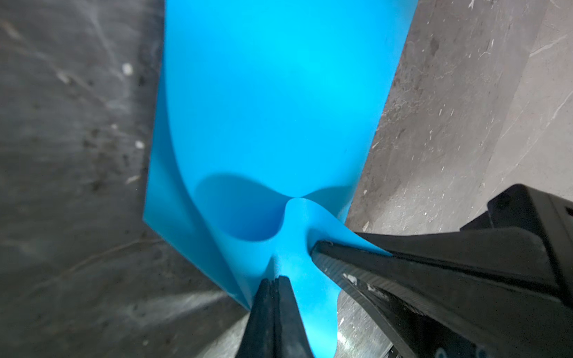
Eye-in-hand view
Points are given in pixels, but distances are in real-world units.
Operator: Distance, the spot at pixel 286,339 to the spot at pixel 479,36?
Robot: The distance is about 269 millimetres.
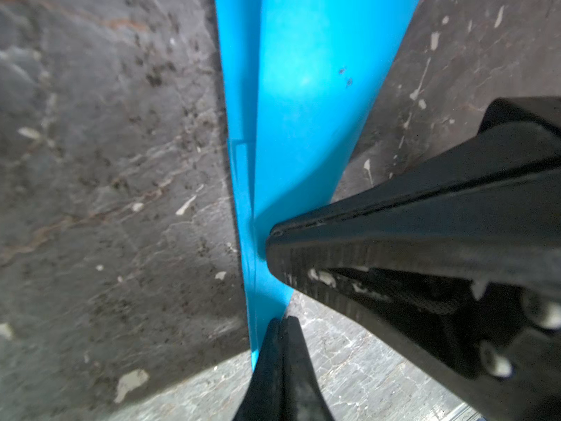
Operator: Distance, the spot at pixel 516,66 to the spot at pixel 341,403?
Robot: The distance is about 186 millimetres.
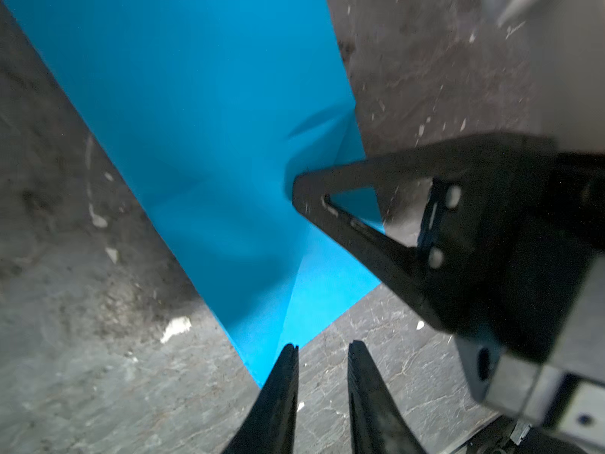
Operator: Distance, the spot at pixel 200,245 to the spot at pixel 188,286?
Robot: The distance is about 18 millimetres.
